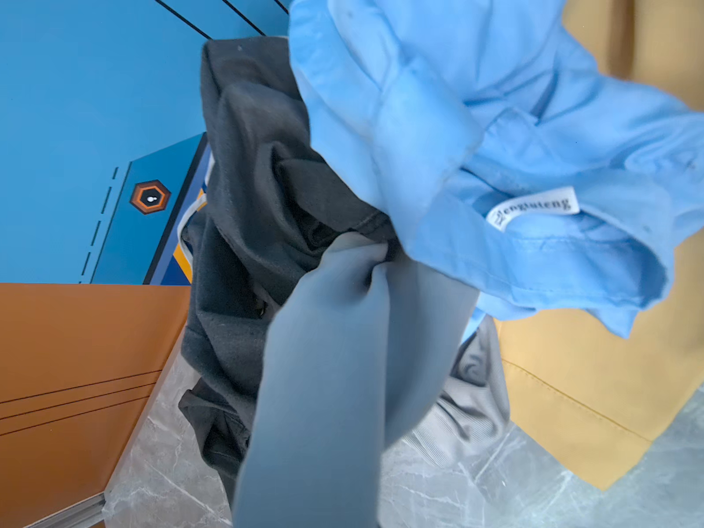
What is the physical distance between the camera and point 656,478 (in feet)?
0.659

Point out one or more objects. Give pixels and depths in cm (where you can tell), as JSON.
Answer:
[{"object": "cloth", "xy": [320, 365]}, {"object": "small white label", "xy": [559, 202], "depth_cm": 14.5}, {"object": "light blue shirt", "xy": [503, 137], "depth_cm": 17.3}]

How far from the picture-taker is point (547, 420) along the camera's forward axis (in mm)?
212

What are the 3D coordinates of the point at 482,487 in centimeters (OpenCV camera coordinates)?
(9.9, 16.2, 24.6)

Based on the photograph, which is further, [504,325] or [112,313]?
[112,313]

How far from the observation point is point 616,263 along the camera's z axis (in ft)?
0.522

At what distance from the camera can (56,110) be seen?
0.245m

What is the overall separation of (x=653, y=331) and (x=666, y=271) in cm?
5.4

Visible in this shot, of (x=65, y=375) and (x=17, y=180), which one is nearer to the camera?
(x=17, y=180)

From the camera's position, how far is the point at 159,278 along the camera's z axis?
1.409 ft

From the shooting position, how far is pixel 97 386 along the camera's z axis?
467mm

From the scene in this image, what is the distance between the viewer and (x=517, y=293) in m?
0.154

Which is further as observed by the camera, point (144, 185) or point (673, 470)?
point (144, 185)

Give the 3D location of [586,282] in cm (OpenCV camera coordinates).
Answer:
(11.2, 0.8, 15.6)

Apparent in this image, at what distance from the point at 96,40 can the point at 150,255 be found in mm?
246

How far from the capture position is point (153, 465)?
50.8 centimetres

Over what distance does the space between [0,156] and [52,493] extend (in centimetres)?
66.8

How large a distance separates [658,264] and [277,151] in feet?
0.700
